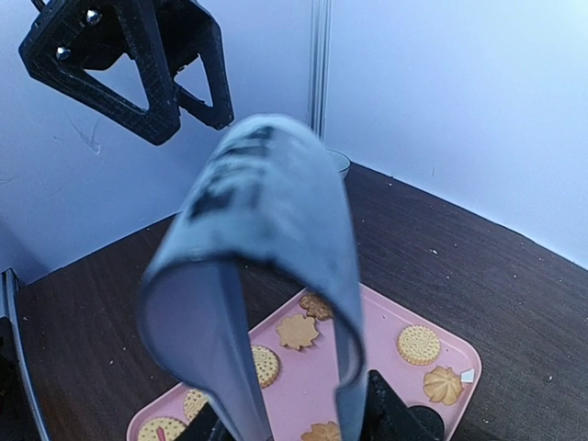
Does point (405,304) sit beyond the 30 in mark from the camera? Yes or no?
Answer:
No.
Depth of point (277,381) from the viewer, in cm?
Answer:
26.6
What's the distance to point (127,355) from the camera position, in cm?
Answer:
27.5
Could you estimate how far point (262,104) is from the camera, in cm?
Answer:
62.1
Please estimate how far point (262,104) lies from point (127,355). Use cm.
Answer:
52.7
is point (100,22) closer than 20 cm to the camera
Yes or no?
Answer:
Yes.
